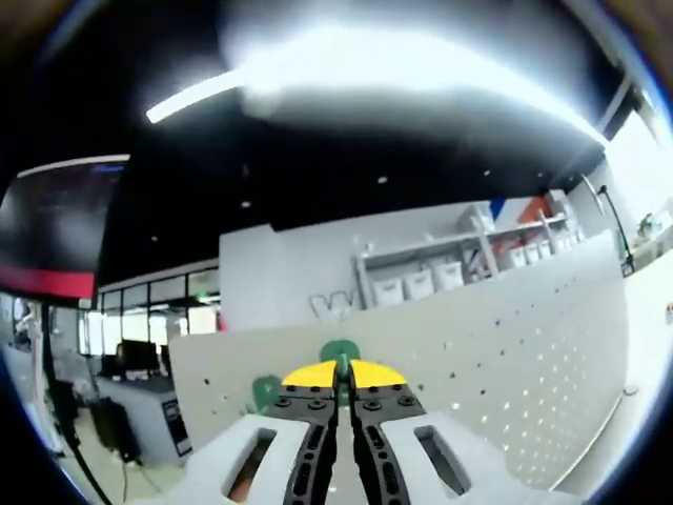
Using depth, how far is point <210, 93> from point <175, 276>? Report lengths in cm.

approx 333.0 cm

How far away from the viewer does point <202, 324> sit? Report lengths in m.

I'd say 2.919 m.

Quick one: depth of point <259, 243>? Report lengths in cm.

272.6 cm from the camera.

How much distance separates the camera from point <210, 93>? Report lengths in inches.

39.4 in, roughly.

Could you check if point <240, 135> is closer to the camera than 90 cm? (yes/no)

no

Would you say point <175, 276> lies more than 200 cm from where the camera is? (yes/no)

yes

